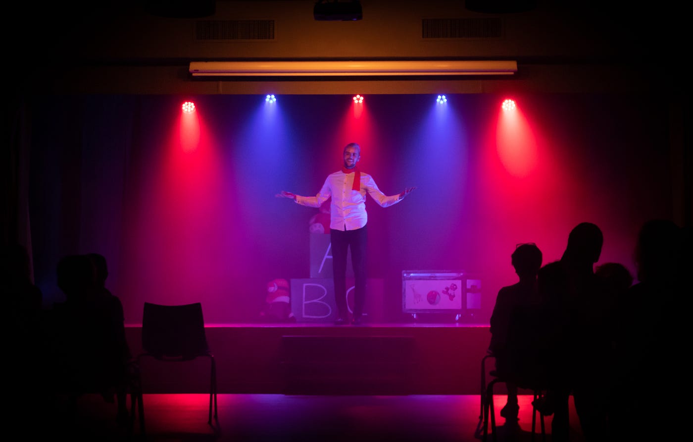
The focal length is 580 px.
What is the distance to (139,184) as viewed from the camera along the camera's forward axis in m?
7.60

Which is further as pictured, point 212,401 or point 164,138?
point 164,138

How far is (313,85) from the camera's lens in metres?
7.32

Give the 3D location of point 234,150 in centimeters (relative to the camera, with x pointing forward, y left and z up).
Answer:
(780, 151, 94)

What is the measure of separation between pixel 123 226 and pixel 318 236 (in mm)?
2609

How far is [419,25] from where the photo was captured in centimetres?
702

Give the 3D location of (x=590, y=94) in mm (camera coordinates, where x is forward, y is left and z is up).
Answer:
(7332, -3098, 1604)

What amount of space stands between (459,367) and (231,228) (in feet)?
11.6

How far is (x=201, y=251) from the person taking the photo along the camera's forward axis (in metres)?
7.71

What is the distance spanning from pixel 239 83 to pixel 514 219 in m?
4.02

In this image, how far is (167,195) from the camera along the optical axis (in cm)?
765

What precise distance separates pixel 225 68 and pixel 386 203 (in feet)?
8.35

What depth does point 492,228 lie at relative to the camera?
7.75 metres

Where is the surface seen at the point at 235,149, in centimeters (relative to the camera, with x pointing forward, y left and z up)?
(780, 150, 97)

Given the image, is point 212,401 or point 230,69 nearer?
point 212,401

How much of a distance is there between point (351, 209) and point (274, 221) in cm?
153

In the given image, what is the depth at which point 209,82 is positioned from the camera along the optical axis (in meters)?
7.37

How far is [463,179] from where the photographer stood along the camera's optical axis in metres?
7.79

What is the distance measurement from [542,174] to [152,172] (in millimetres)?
5170

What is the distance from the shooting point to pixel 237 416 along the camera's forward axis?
5078 millimetres
